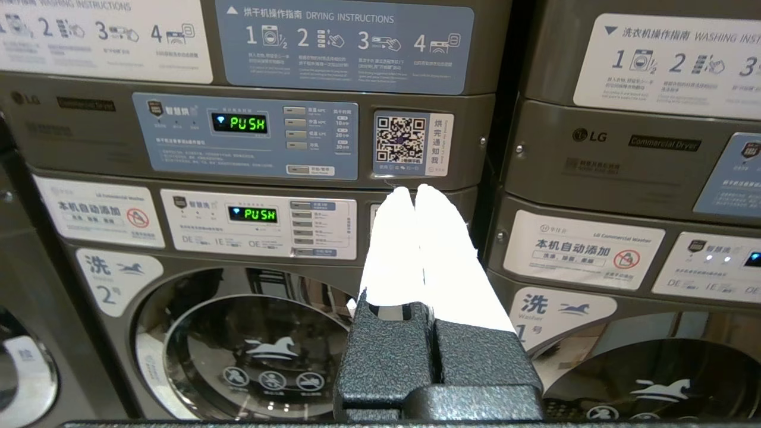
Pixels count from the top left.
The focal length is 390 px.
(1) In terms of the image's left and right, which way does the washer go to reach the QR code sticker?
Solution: right
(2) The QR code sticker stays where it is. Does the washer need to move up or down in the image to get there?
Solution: up
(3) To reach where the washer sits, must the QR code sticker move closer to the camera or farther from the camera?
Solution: farther
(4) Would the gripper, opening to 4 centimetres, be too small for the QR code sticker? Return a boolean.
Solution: True
